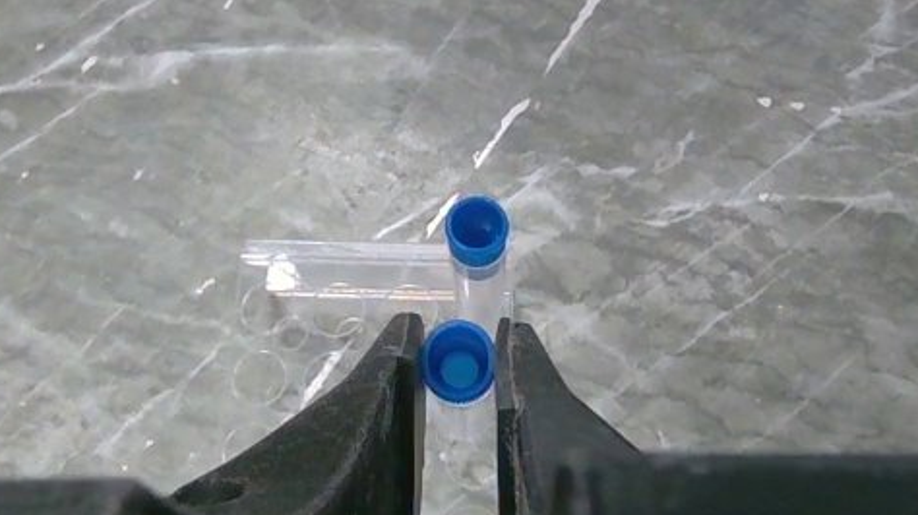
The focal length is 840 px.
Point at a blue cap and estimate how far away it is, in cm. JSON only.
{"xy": [458, 351], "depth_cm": 13.6}
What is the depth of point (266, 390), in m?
0.250
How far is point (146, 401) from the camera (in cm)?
24.9
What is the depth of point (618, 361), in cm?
25.3
